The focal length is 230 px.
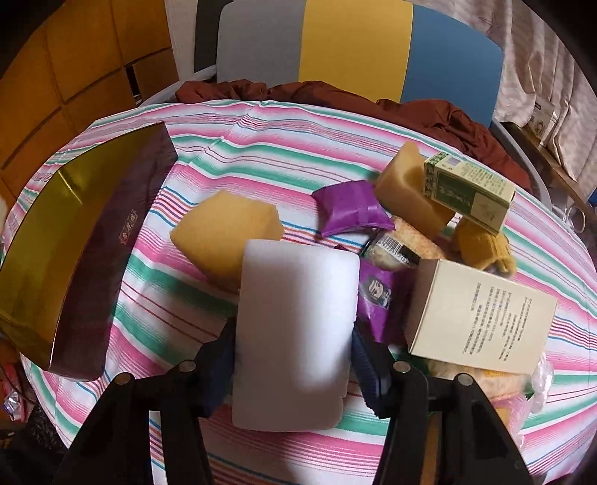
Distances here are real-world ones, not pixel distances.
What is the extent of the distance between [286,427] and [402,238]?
148 mm

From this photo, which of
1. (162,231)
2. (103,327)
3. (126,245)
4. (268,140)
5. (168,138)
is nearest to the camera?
(103,327)

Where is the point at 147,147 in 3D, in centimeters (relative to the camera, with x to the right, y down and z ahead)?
(-14.9, -11.6, 18.0)

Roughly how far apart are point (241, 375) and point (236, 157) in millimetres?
235

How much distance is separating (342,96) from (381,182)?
24.5 centimetres

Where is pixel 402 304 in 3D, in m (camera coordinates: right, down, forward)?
(0.066, 0.026, 0.126)

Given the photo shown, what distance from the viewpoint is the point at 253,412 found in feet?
0.291

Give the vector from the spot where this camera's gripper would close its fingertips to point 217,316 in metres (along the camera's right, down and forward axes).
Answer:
(-0.052, 0.002, 0.018)

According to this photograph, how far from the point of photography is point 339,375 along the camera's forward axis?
94mm

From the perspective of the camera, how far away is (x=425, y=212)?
0.162 m

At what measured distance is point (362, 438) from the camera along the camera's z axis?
10.6cm

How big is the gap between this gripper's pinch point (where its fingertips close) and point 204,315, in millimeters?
65

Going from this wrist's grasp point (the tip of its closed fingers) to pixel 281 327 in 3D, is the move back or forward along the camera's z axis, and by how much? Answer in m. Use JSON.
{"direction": "back", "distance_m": 0.034}

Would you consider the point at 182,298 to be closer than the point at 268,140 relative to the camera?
Yes

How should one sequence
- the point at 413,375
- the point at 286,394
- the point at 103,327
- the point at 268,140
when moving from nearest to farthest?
the point at 413,375, the point at 286,394, the point at 103,327, the point at 268,140

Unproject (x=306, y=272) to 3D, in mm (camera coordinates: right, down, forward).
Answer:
(6, 5, 100)

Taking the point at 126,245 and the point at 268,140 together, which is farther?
the point at 268,140

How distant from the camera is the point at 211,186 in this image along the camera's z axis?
22.2 cm

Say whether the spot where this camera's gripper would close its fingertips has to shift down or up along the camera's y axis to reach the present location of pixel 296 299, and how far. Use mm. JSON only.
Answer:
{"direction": "up", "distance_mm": 20}

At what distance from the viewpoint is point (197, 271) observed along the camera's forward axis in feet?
0.538

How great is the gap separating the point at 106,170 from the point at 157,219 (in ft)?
0.309

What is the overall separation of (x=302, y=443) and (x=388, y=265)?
0.132 meters

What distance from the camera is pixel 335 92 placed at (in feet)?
1.019

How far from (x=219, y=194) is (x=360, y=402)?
0.569ft

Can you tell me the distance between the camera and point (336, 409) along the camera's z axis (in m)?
0.091

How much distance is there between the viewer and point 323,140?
0.259 m
